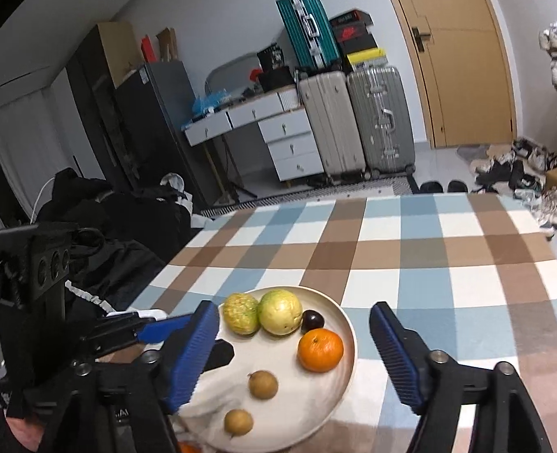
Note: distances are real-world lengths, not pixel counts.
Q: What's the spatial distance between pixel (248, 127) and pixel (296, 193)?
A: 83cm.
Q: What's the spatial distance between pixel (317, 168) and pixel (239, 390)?
A: 186cm.
Q: What's the spatial distance between pixel (354, 155) and pixel (173, 246)?
A: 146cm.
Q: In terms of depth, which comes first from the camera: pixel (208, 91) or pixel (354, 155)?
A: Pixel (354, 155).
Q: Depth of pixel (173, 246) from the viewer?
A: 88cm.
Q: How far into the scene is pixel (248, 127), counting from the camera?
A: 225cm.
Q: please estimate depth for pixel (296, 193)
A: 205cm.
